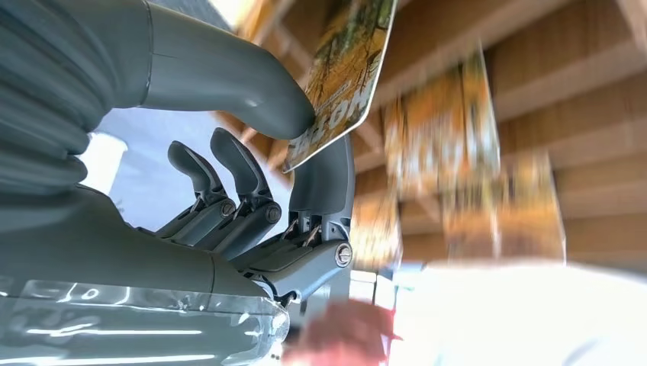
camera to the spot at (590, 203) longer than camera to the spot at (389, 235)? nope
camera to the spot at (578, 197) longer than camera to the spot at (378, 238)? nope
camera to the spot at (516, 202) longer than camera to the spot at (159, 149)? nope
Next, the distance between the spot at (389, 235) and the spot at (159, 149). I get 2240 mm.
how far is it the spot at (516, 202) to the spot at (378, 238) About 91 mm apart.
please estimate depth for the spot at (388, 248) 220 mm or so.
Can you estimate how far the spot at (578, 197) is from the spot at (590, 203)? Best guess: 5 mm.
